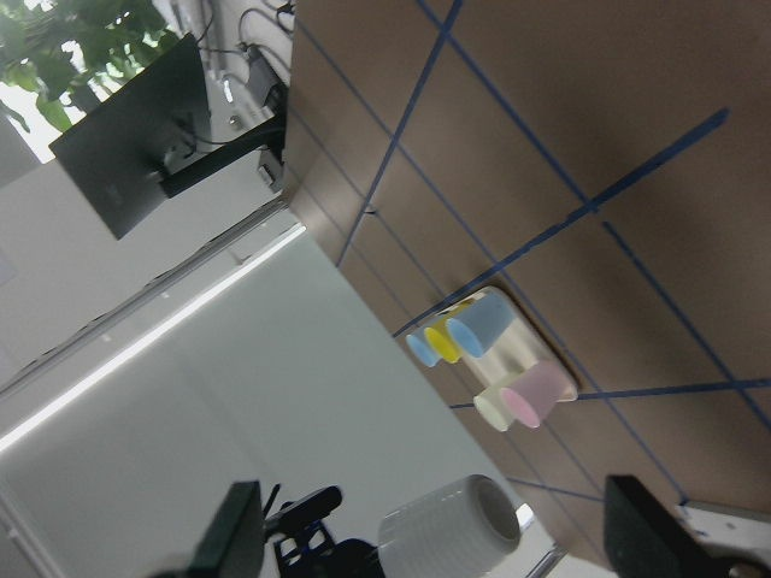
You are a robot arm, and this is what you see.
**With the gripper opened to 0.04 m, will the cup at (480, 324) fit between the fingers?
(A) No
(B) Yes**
(A)

